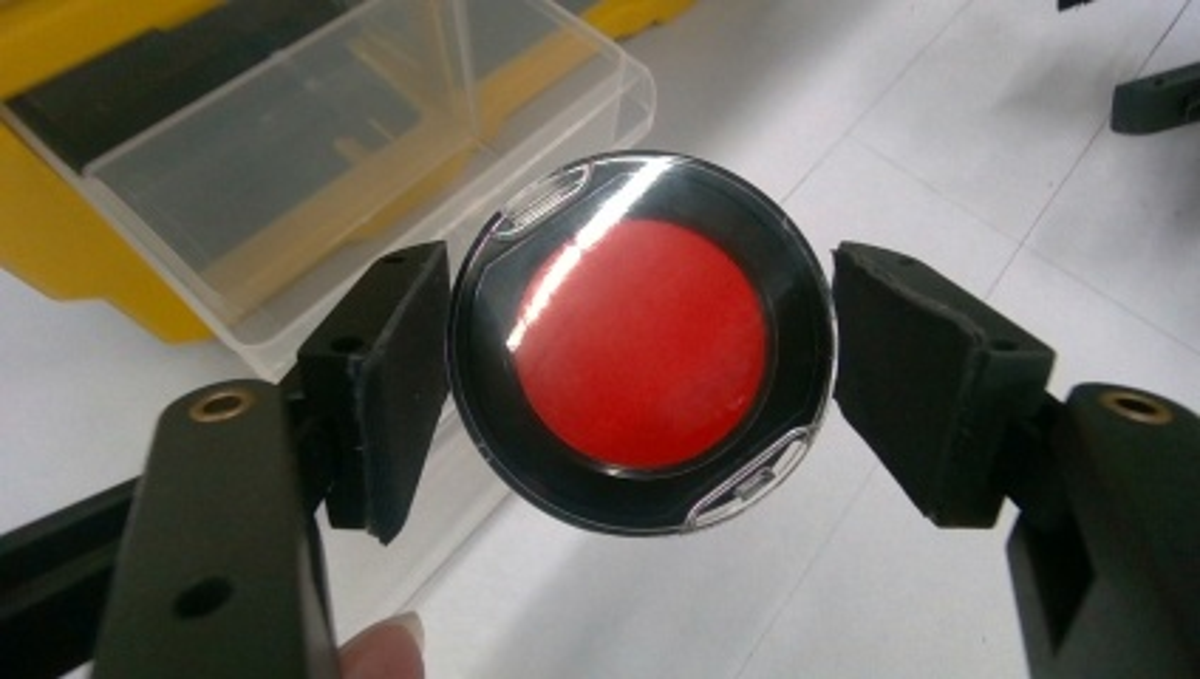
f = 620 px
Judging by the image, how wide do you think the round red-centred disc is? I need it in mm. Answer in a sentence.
I'd say 36mm.
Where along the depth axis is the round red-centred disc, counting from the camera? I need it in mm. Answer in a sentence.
It's about 90mm away.
